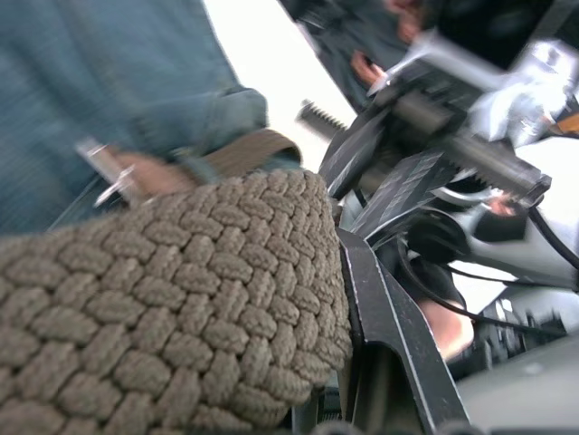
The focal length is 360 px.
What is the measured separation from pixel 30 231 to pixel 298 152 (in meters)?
0.23

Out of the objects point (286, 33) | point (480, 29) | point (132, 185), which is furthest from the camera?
point (286, 33)

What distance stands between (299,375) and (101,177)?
17.4cm

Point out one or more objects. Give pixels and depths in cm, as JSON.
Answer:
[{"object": "woven strap", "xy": [163, 299], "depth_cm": 5.1}]

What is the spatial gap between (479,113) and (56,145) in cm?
19.7

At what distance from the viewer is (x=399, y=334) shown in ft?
0.20

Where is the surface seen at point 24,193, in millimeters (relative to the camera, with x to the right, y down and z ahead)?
(-117, -9, 161)

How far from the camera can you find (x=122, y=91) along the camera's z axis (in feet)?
0.77

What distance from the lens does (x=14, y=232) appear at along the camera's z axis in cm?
15.1

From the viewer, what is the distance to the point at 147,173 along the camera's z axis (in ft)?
0.67

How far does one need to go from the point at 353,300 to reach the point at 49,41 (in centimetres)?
23.6

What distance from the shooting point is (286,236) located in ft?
0.20

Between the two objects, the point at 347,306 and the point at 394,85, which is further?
the point at 394,85

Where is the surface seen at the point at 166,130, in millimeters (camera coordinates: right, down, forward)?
(-82, -58, 249)

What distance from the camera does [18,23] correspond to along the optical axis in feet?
0.64

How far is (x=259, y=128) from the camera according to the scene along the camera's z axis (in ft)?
1.13

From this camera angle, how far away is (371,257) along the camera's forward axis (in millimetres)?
75

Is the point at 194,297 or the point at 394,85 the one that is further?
the point at 394,85
